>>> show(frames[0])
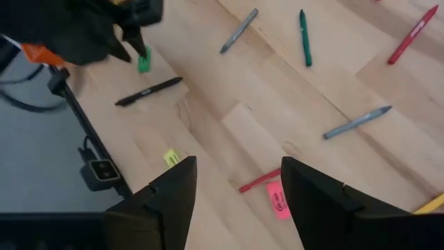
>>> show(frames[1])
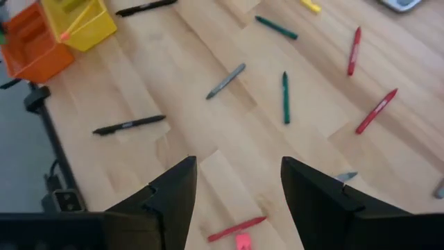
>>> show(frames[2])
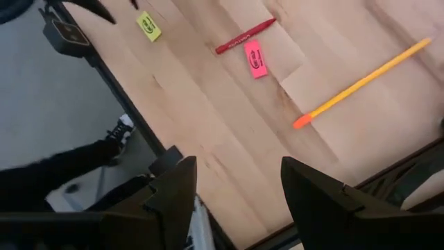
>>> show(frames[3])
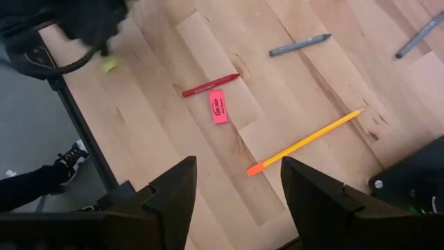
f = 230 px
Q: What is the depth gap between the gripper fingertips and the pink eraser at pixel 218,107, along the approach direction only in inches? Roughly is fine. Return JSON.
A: {"result_in": 9}
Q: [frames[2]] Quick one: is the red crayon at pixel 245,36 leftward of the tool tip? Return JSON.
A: {"result": false}
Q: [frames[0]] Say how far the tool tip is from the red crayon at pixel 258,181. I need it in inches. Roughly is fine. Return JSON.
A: {"result_in": 9}
